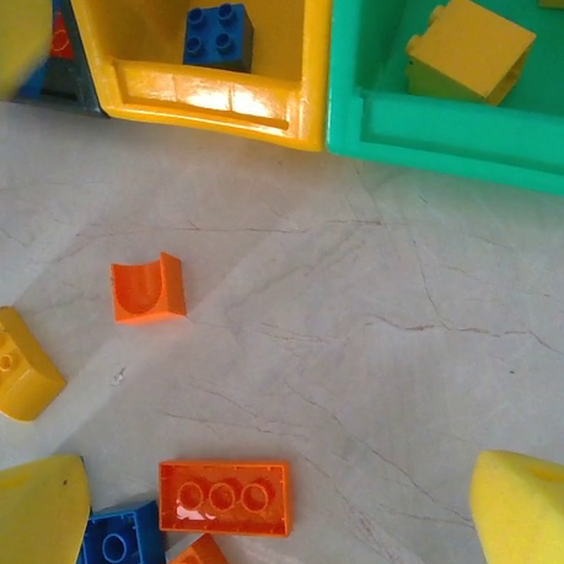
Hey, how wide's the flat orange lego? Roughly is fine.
Approx. 32 mm.

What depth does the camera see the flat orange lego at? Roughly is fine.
Approx. 225 mm.

